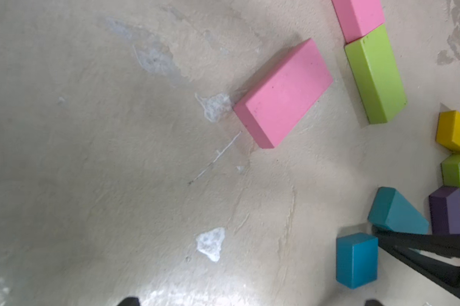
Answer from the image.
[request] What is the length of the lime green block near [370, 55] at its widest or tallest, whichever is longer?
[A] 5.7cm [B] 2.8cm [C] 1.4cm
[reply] A
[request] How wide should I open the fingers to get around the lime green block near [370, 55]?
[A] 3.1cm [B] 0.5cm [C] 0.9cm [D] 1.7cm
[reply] A
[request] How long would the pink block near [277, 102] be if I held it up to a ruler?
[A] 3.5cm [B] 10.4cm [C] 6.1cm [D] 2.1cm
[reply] C
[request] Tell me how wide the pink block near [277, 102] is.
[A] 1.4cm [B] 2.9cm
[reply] B
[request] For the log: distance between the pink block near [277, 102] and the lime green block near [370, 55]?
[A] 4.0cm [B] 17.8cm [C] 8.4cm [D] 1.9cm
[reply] C
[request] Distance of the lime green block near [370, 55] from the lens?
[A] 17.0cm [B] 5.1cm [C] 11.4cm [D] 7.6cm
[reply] A
